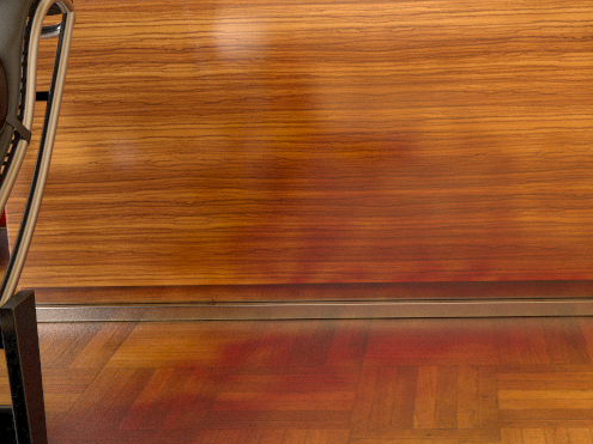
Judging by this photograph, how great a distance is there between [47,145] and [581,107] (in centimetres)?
107

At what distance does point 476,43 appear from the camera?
2137mm

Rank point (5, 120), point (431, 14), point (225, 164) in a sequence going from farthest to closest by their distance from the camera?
point (225, 164) > point (431, 14) > point (5, 120)

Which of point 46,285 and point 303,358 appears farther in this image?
point 46,285

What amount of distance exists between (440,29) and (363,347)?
2.21 feet

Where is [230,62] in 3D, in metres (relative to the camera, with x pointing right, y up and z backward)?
(-0.14, 0.34, -2.23)

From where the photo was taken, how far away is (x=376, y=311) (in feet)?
7.70

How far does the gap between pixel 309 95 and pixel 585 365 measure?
0.78 meters

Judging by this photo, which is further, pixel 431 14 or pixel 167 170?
pixel 167 170

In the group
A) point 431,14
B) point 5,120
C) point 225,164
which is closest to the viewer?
point 5,120

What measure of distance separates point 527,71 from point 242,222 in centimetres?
69

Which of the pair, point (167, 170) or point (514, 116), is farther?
point (167, 170)

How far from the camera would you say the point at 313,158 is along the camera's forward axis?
7.41 ft

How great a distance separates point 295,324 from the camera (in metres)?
2.35

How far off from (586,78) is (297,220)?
0.68 metres

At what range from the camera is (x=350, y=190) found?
89.3 inches

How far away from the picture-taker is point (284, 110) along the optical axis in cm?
224

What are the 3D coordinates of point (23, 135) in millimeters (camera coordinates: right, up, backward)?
(-416, 134, -1656)

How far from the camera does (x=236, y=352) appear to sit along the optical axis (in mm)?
2231

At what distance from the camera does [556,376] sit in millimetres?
2012

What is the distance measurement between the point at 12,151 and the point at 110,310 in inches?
33.5

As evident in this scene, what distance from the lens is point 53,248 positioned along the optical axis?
2.41 meters

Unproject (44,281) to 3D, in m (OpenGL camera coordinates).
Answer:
(-0.55, -0.13, -2.43)
